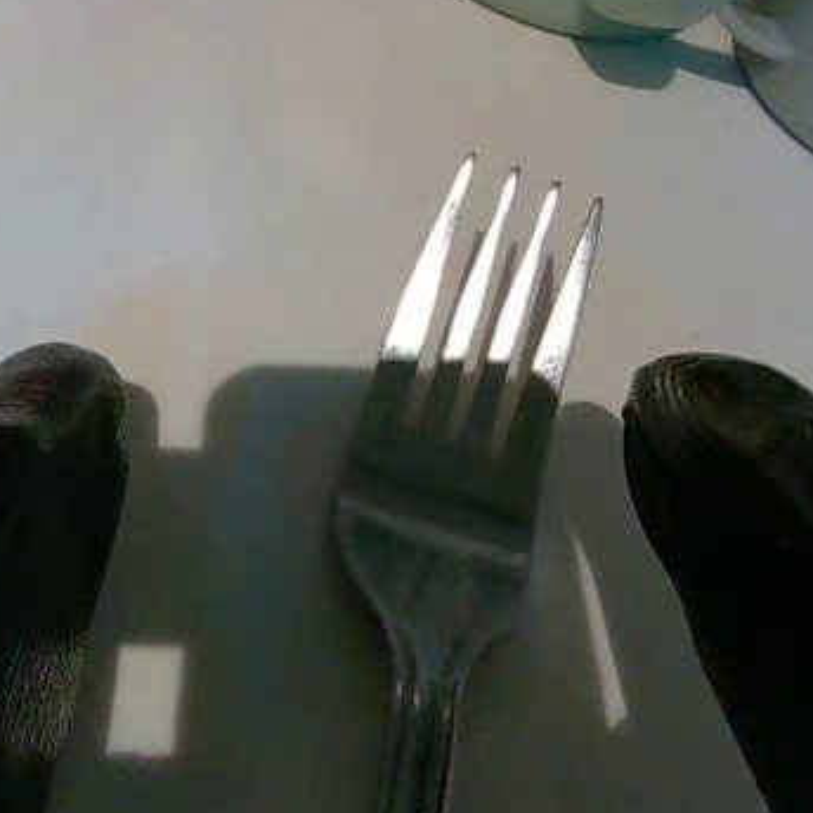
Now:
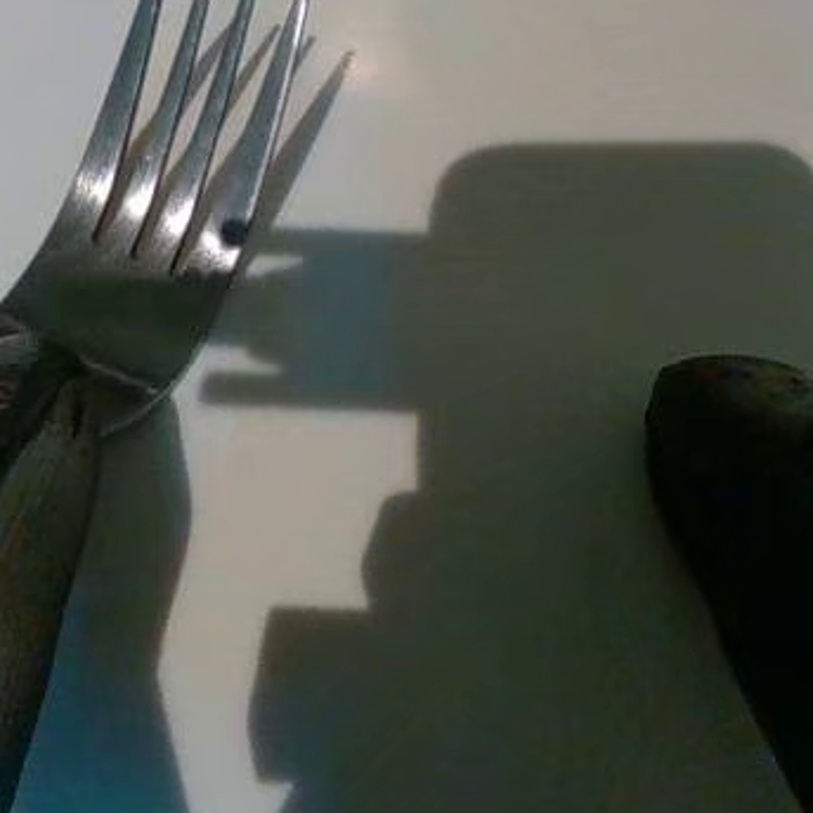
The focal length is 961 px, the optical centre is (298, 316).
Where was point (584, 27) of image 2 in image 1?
[504, 173]
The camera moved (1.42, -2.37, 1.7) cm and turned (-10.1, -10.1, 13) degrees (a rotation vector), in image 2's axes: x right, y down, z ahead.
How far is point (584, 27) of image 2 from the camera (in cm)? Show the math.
Match in image 1: (504, 173)
Lens distortion: small
Without the rotation = (504, 173) rotated by (10.1, 10.1, -13) degrees = (641, -87)
Shift in y = -87 - 27 = -114 px
Pixels from centre = -87 - 316 = -403 px
Depth = (focal length · move down - pixels from centre · move ahead) / shift = (961 · (-2.37) - (-403) · 1.7) / (-114) = (-2277.57 - (-685.1)) / (-114) = -1592.47 / (-114) = 14.0 cm
